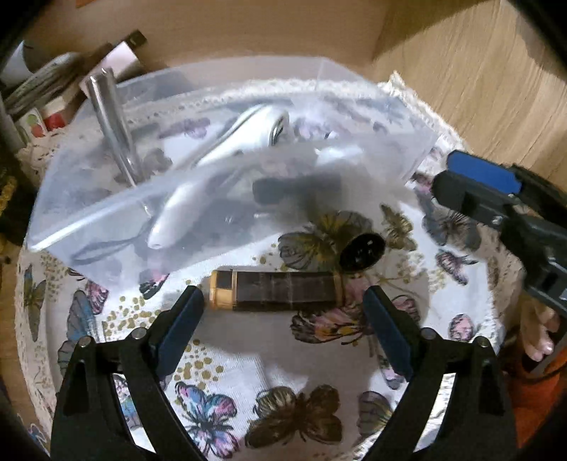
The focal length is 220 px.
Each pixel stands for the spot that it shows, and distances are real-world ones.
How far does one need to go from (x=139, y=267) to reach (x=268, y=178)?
8.2 cm

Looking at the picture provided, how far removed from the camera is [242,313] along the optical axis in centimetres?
11.6

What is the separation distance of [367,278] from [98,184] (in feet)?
0.782

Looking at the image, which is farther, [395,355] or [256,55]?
[256,55]

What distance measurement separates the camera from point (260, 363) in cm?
10.2

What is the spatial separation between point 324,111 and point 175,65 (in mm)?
227

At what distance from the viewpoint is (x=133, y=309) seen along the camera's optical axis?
0.102 m

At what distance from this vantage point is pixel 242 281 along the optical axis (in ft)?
0.381

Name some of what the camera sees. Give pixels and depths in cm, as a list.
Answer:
- tan cap (222, 297): 10.9 cm
- butterfly cloth (230, 362): 9.9 cm

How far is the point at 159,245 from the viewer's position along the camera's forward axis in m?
0.091

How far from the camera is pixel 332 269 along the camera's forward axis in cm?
13.9

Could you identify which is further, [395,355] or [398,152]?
[398,152]

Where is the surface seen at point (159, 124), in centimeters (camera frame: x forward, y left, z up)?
(19.8, 14.1, 11.8)

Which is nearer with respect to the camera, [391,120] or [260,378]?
[260,378]

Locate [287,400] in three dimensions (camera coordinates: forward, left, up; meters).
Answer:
(0.091, -0.002, -0.092)

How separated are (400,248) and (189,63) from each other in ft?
1.160

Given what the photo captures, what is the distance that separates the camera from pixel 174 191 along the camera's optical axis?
0.069 meters

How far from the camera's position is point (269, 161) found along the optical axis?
0.081 meters
